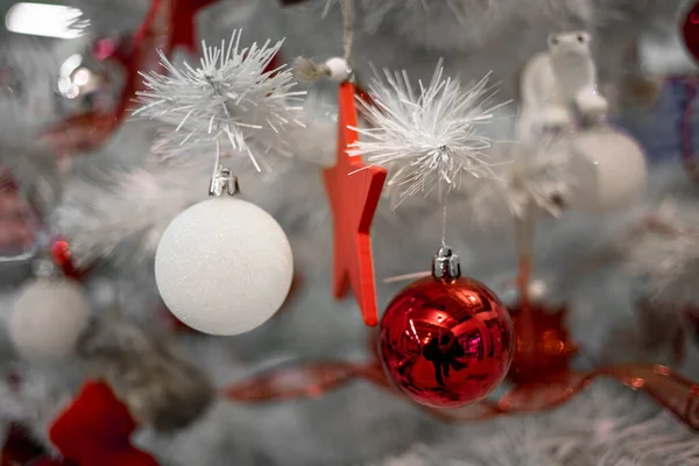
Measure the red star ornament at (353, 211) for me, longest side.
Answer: about 0.110 m
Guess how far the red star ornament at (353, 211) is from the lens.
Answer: about 0.410 m
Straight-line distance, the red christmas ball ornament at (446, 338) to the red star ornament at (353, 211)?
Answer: about 0.072 m
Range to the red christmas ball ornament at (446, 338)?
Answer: about 0.383 m
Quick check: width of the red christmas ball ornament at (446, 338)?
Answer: about 0.058 m
